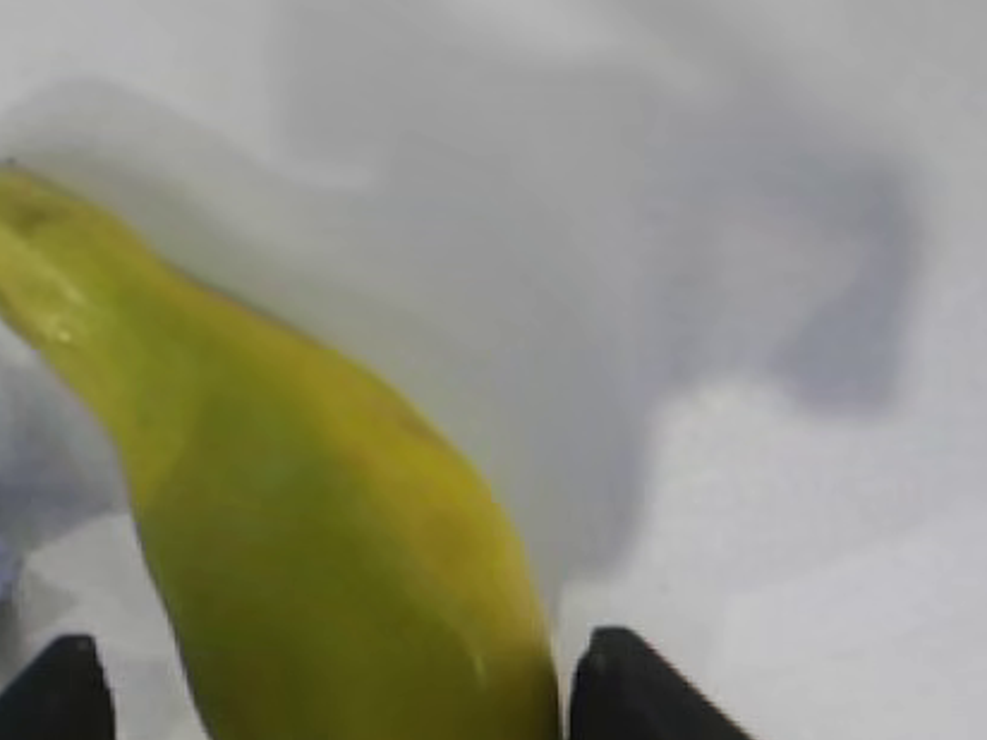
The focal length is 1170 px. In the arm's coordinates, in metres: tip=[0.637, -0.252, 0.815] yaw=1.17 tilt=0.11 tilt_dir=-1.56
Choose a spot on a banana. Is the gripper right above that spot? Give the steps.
Banana: at (338, 611)
Where the gripper would land: (330, 665)
Offset right in the picture ≈ 0.001 m
Offset up in the picture ≈ 0.016 m
Picture right, in the arm's axes = (cos(yaw), sin(yaw)) = (cos(1.17), sin(1.17)) = (0.390, 0.921)
Picture up, in the arm's axes = (-sin(yaw), cos(yaw)) = (-0.921, 0.390)
Move = offset right × picture right + offset up × picture up = 0.001 × (0.390, 0.921) + 0.016 × (-0.921, 0.390) = (-0.014, 0.007) m
New position = tip + move = (0.637, -0.252) + (-0.014, 0.007) = (0.623, -0.245) m
Distance to move = √((-0.014)² + 0.007²) = 0.016 m
Lined up (within 0.02 m)? 0.016 < 0.02, so yes
